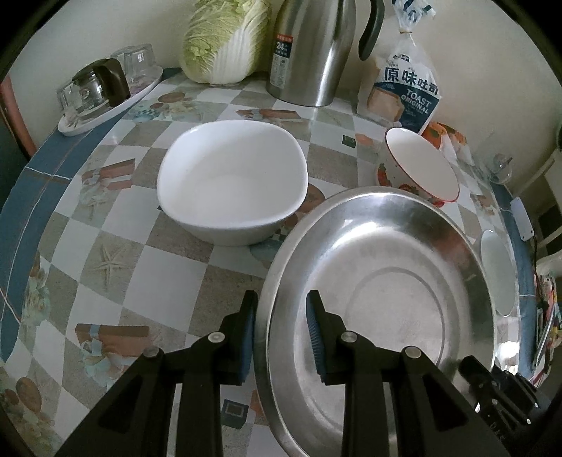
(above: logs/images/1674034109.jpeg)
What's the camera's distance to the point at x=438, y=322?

Around 14.9 centimeters

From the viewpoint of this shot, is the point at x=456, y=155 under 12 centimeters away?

No

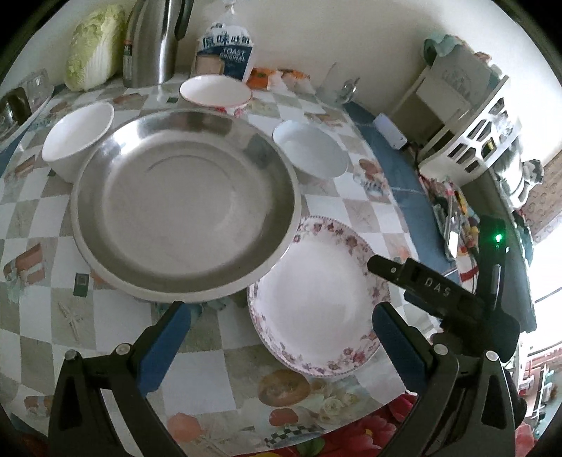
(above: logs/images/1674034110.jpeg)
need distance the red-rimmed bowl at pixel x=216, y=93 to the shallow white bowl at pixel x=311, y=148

Around 19.0 centimeters

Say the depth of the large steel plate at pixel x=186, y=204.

Around 20.2 centimeters

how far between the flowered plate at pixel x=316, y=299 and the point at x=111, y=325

Around 22.3 centimeters

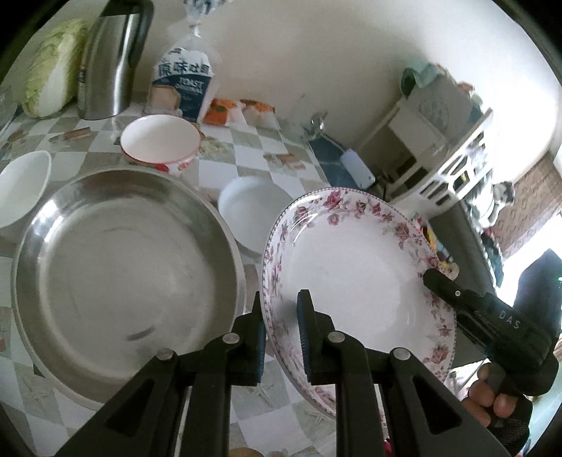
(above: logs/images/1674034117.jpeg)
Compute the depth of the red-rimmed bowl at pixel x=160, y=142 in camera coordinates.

Around 26.3 centimeters

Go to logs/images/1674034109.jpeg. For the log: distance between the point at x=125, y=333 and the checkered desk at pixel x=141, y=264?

Around 6.6 centimeters

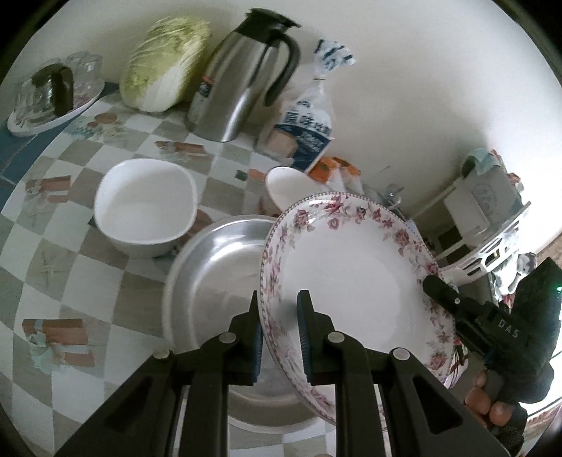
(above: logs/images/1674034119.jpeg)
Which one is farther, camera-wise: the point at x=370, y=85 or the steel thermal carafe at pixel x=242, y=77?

The point at x=370, y=85

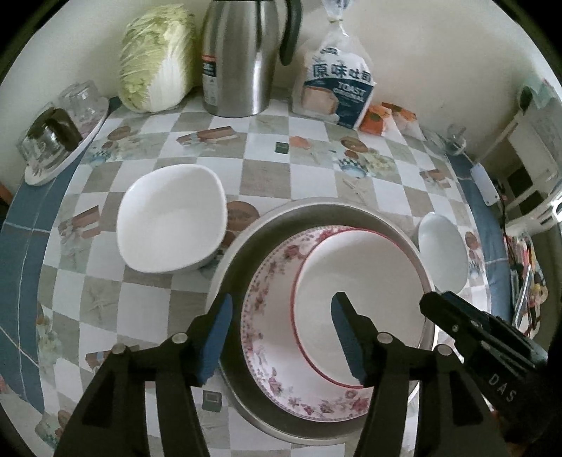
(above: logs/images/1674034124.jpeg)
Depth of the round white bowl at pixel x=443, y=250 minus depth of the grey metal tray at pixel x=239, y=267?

Around 8.2 centimeters

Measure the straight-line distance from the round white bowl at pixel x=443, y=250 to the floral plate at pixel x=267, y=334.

Around 27.2 centimeters

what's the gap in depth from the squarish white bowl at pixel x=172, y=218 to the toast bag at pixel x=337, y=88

Around 4.1 centimeters

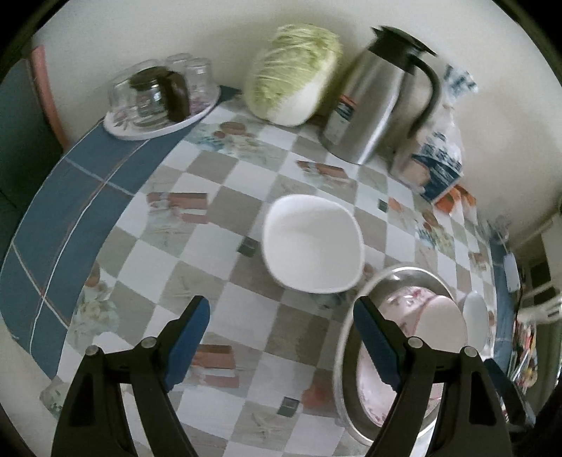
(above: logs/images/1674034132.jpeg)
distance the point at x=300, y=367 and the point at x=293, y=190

Around 24.6 centimeters

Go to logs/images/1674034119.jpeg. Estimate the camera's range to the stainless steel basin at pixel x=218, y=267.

Around 22.1 centimeters

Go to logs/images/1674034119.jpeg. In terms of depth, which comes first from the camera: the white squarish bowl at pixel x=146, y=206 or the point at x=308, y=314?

The point at x=308, y=314

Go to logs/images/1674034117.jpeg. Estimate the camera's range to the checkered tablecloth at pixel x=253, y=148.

Around 40.8 centimeters

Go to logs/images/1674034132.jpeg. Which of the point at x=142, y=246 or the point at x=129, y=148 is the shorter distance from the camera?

The point at x=142, y=246

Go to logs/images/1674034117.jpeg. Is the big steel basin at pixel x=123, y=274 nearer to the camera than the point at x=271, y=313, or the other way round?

The point at x=271, y=313

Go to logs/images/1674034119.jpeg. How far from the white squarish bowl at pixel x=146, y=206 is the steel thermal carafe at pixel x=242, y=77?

Around 26.4 centimeters

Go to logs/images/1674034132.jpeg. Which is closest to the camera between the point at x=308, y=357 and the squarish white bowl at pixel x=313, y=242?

The point at x=308, y=357

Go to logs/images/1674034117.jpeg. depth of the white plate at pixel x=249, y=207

Around 28.3 centimeters

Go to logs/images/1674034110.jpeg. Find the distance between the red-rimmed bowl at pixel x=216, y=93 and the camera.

Around 29.2 centimeters

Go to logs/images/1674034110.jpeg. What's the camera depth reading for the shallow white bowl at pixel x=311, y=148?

Around 31.0 centimeters

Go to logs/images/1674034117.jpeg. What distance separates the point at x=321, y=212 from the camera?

Around 17.0 centimeters

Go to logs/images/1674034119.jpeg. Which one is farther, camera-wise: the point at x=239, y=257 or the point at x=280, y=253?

The point at x=239, y=257

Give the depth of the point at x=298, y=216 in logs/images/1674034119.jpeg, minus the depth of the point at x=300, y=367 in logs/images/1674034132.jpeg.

-7.0 centimeters

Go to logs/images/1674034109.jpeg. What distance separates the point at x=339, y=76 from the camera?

Around 28.1 centimeters

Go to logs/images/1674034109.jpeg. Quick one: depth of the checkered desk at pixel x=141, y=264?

Around 16.6 centimeters

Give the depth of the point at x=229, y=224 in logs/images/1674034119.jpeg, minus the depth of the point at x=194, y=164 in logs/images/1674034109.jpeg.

4.2 centimeters

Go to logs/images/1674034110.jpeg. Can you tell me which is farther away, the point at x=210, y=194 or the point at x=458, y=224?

The point at x=458, y=224

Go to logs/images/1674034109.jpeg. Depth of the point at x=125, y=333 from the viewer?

Around 13.8 centimeters

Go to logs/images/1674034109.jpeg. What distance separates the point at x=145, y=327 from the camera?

Around 14.5 centimeters

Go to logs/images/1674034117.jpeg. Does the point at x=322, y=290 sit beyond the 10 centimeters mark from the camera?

Yes

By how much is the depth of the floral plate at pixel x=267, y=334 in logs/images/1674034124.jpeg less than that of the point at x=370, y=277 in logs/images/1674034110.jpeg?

9.3 centimeters

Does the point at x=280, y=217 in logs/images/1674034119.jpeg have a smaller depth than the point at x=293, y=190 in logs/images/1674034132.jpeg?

Yes

